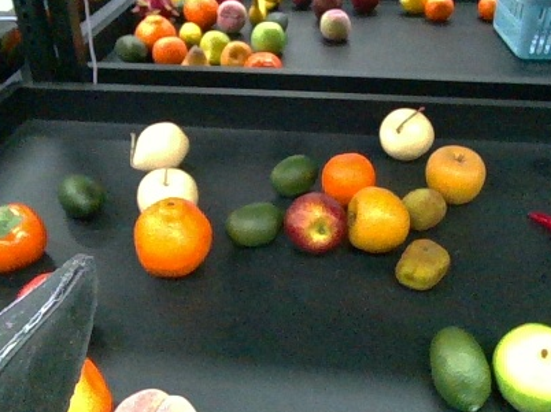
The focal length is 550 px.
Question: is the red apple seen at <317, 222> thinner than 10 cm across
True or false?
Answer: true

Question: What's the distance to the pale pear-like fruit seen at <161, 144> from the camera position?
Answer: approximately 86.4 cm

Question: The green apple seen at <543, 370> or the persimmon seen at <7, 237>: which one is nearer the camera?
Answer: the green apple

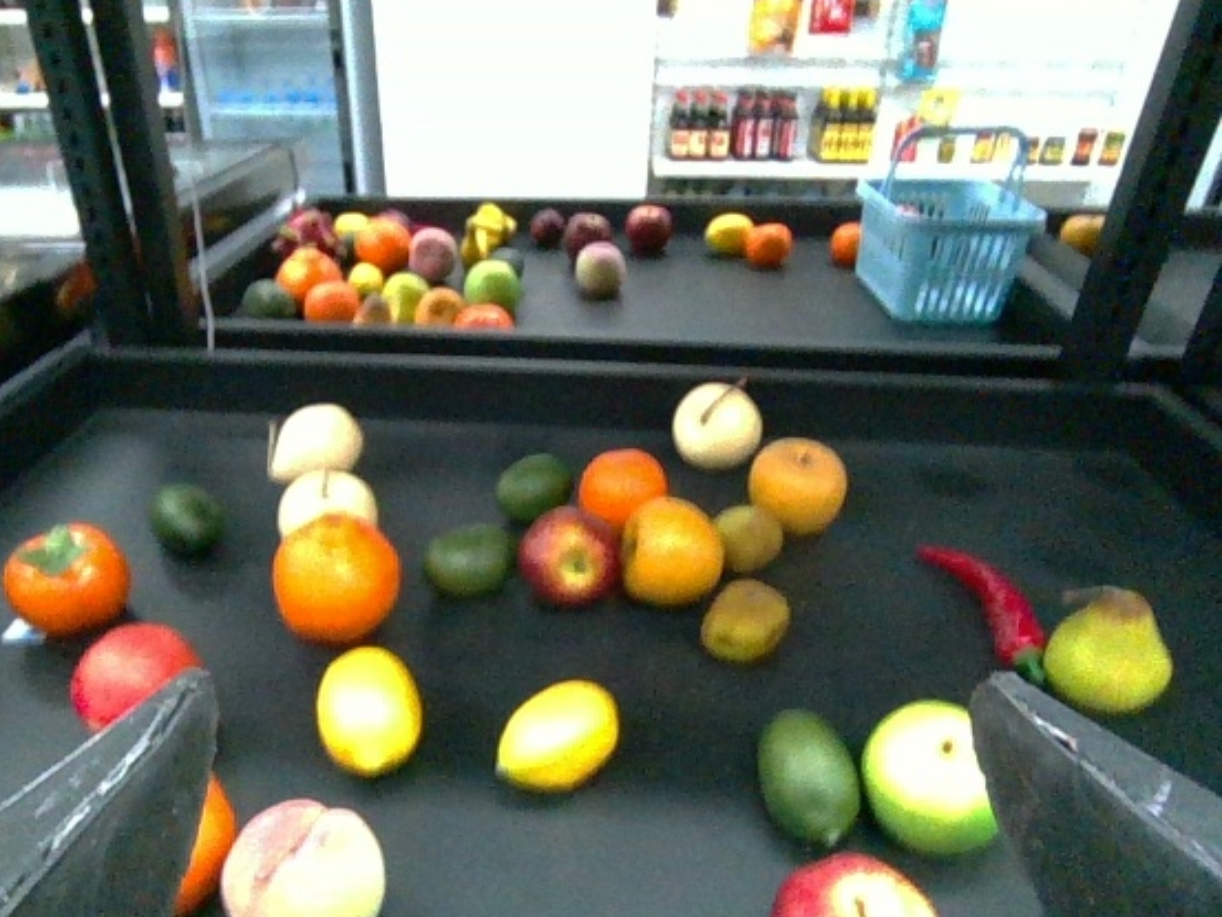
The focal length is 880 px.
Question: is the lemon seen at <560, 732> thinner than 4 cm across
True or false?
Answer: false

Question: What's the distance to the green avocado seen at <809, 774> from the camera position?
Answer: approximately 52.8 cm

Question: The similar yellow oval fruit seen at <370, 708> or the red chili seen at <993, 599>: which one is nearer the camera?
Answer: the similar yellow oval fruit

